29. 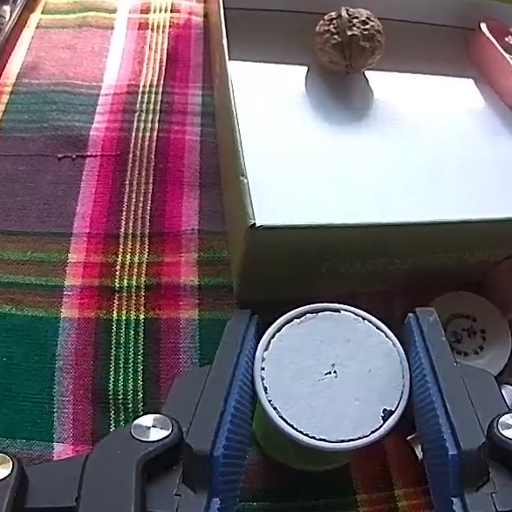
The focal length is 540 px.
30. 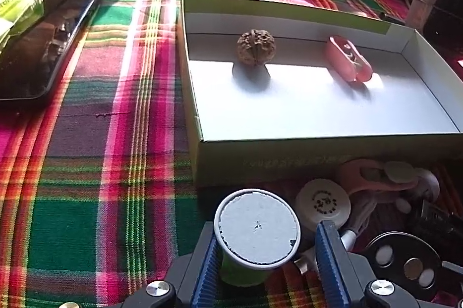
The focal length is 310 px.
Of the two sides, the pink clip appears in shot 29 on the right.
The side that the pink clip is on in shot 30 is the right.
